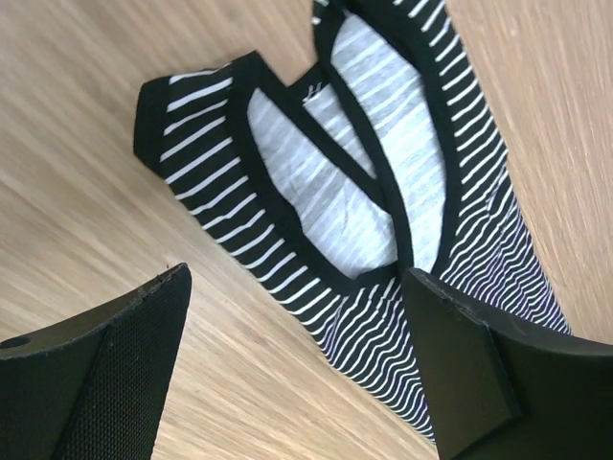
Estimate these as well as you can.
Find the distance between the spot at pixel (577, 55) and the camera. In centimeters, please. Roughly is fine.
28 cm, roughly.
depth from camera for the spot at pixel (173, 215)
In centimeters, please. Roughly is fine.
I'd estimate 18 cm.
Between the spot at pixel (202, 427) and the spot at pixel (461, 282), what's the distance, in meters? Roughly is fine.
Looks like 0.21 m.
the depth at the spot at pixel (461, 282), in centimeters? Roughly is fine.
I'd say 29 cm.
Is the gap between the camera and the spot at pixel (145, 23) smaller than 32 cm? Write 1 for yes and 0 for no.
1
